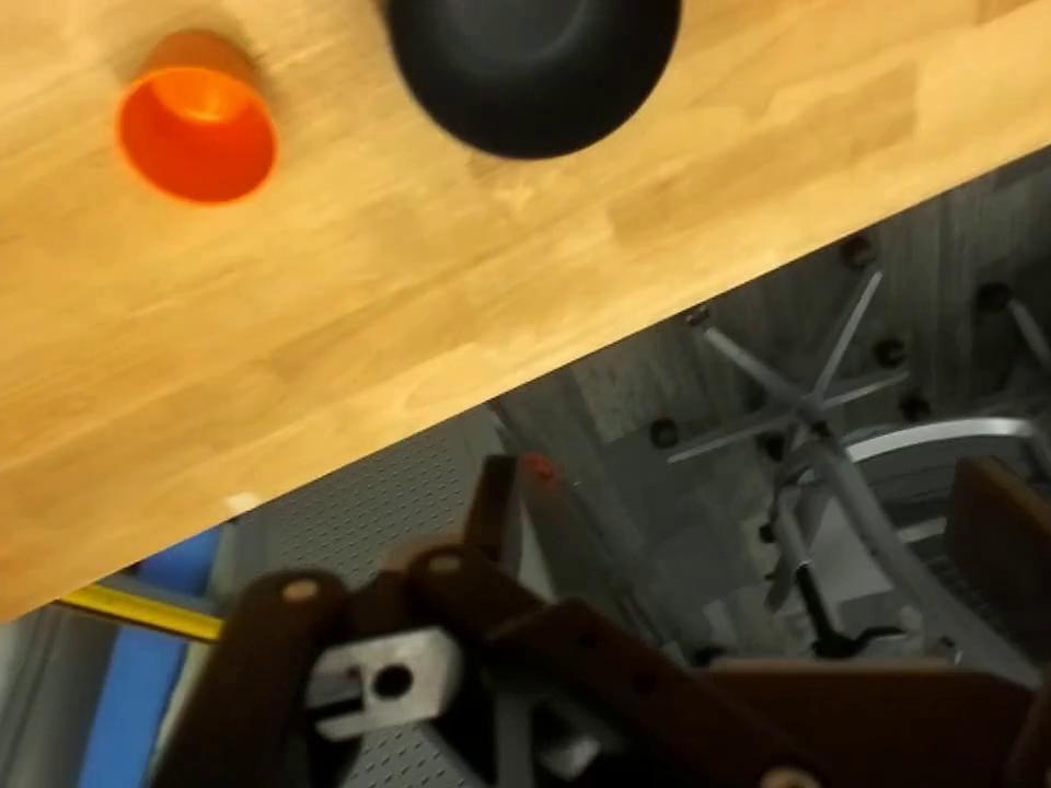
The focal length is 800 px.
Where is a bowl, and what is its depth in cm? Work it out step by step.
Position in the image: (538, 77)
Opposite edges: (404, 80), (658, 80)
Span in pixels = 658 - 404 = 254 px
True span: about 15.3 cm
Distance = focal length * true span / span in pixels = 800 * 15.3 / 254 = 48.2 cm
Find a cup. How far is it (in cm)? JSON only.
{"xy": [198, 122], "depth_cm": 47.8}
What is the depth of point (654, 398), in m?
1.869
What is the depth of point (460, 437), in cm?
155.4
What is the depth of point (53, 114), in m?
0.466
